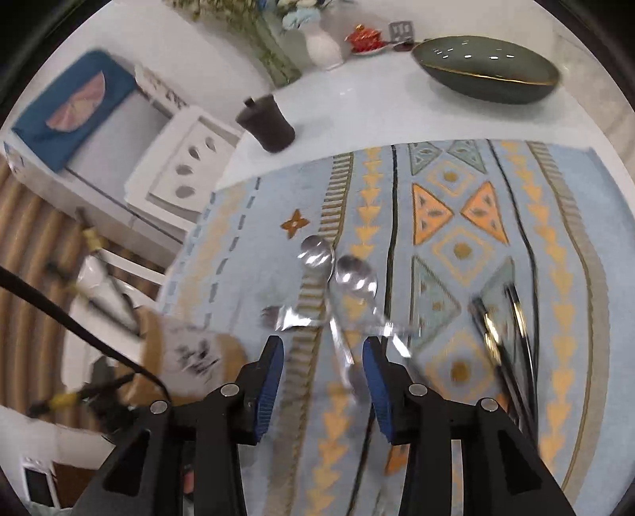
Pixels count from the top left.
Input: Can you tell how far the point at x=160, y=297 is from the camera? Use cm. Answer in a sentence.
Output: Seen from the camera, the point at x=160, y=297 lies at a depth of 39.3 cm.
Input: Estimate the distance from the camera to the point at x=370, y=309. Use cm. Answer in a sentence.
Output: From where the picture was taken, the point at x=370, y=309 is about 21.2 cm away.
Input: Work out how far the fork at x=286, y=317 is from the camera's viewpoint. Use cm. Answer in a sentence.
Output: The fork at x=286, y=317 is at a depth of 25.0 cm.
